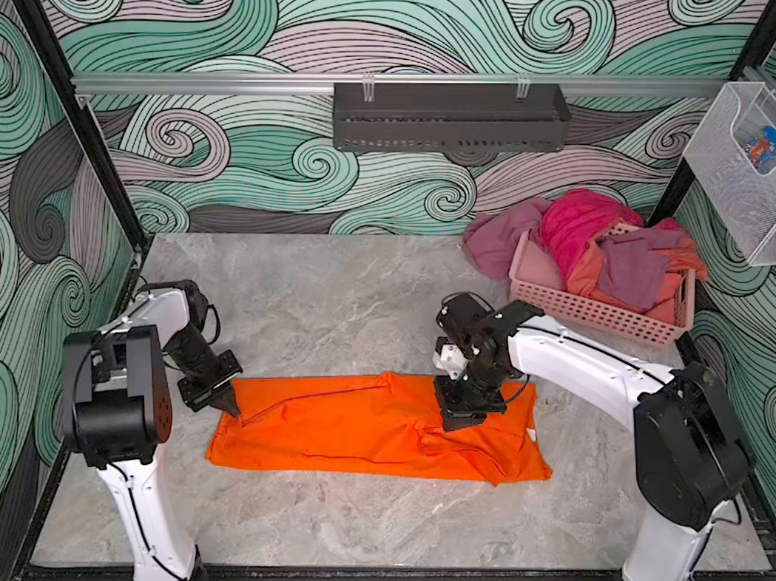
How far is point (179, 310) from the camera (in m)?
0.73
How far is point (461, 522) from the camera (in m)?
0.84
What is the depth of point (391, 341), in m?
1.06
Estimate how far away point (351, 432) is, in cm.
92.7
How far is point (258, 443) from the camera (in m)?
0.92
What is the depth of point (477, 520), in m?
0.84
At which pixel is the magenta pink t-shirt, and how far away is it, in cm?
(571, 220), 110.6 cm
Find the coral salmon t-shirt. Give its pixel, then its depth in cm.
(583, 278), 108.9 cm
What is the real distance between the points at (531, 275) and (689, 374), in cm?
66.9
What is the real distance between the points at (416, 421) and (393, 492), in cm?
12.3
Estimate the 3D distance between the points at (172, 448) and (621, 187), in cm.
104.8
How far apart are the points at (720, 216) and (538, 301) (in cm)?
33.9
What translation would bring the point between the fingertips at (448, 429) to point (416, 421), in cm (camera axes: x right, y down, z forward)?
-4.6, 0.3, 5.7
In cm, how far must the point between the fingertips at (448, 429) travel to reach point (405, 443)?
8.7
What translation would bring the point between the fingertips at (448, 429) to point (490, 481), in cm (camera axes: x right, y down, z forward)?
6.6, 8.1, -1.0
